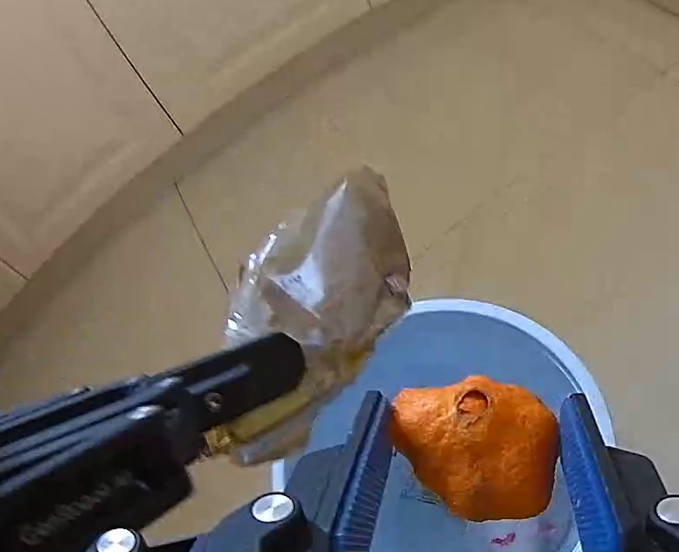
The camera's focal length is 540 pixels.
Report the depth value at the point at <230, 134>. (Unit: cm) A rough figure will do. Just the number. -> 100
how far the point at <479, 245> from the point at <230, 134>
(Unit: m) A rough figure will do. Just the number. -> 0.55
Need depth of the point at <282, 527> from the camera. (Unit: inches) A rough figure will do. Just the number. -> 3
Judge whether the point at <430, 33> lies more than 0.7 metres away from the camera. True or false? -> true
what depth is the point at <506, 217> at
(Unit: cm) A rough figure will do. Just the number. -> 72
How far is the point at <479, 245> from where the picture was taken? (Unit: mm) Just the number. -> 712
